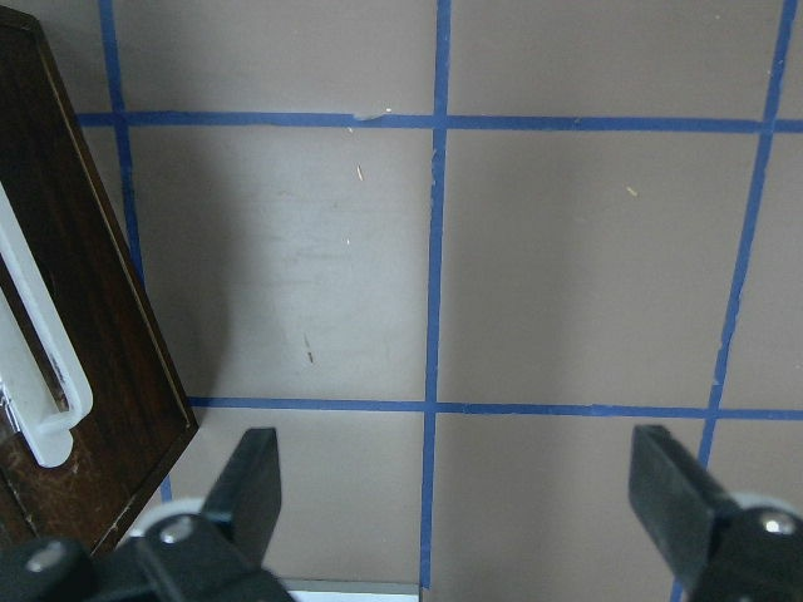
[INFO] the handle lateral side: Left
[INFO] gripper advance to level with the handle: 14.9 centimeters
